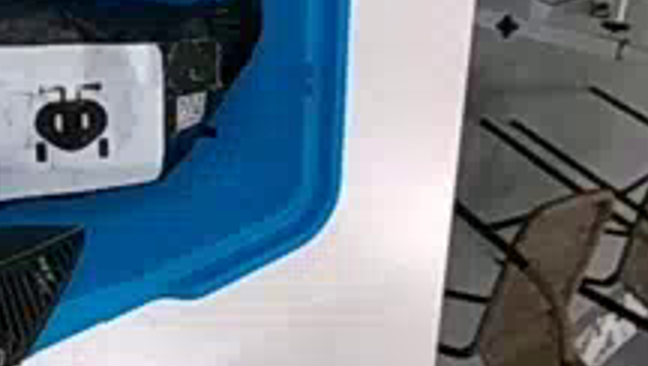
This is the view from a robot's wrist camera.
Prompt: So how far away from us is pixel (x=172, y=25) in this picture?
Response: 0.24 meters or so.

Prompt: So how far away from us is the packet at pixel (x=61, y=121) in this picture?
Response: 0.22 meters or so.

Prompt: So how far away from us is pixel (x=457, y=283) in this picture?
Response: 2.23 meters or so.

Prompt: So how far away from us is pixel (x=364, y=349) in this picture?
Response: 0.50 meters or so.

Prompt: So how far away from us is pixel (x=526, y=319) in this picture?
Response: 1.65 meters or so.

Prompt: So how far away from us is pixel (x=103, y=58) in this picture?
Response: 0.22 meters or so.

